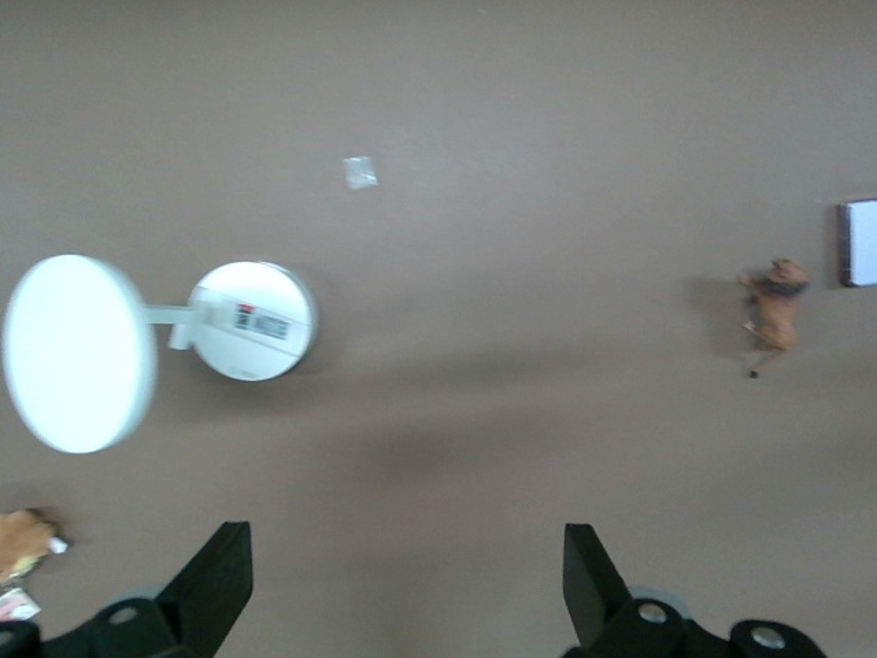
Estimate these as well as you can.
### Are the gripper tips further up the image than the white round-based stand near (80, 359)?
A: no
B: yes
A

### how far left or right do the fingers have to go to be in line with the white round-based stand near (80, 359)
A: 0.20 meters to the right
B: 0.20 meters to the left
B

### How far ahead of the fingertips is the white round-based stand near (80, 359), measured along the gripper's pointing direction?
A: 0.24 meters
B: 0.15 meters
B

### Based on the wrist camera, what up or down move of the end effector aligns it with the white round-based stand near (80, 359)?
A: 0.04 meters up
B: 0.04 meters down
A

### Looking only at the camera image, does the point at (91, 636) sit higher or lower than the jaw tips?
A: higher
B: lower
B

